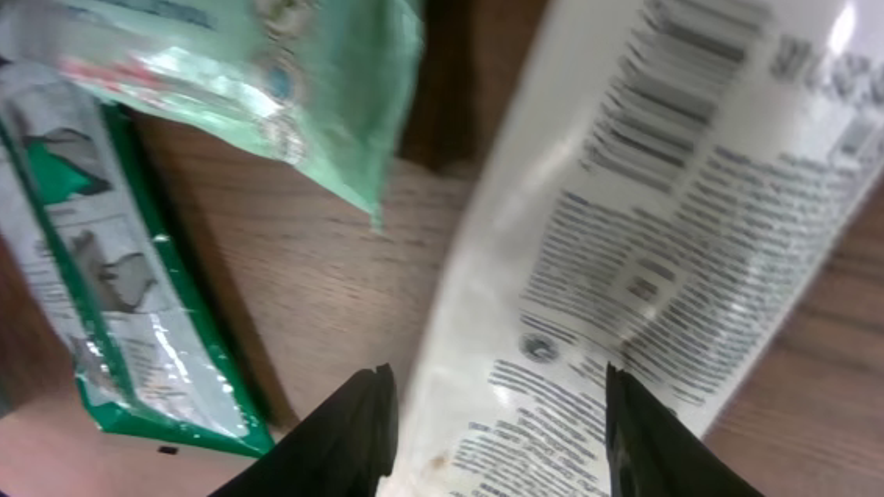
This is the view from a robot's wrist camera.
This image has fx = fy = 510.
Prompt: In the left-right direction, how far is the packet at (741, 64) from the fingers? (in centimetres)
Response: right: 2.9

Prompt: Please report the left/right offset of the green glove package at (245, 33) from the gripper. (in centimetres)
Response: left: 5.3

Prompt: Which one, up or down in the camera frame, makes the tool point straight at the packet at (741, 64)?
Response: up

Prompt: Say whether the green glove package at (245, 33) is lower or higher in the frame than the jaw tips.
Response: higher

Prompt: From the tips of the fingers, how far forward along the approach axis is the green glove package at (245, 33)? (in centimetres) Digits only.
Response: 4.3

